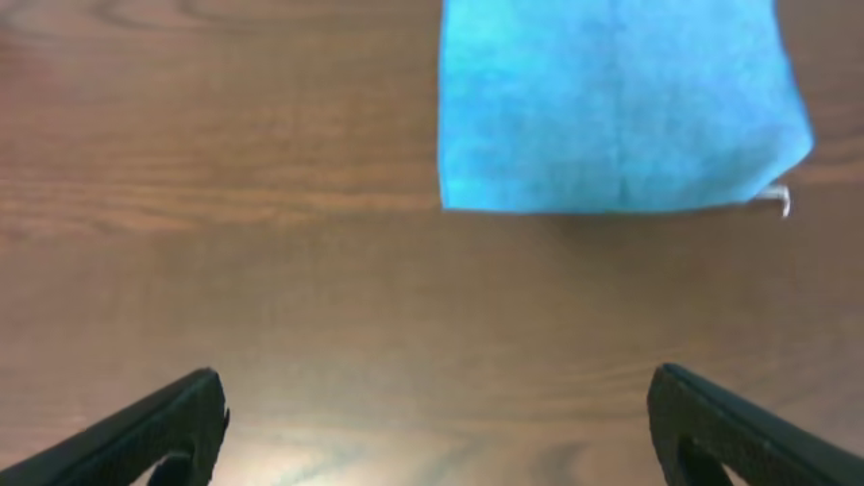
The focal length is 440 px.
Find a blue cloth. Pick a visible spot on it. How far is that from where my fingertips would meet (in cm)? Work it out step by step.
Where the fingertips would meet: at (427, 402), depth ≈ 9.5 cm
Blue cloth: at (614, 100), depth ≈ 37.2 cm
Forward = object depth - fingertip depth = 37.2 - 9.5 = 27.7 cm
Right of the fingertips ≈ 16.0 cm
Down from the fingertips ≈ -15.5 cm
Distance = √(forward² + right² + down²) = √(27.7² + 16.0² + (-15.5)²) = 35.5 cm
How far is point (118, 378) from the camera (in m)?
0.34
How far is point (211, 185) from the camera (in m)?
0.38
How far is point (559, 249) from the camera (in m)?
0.34
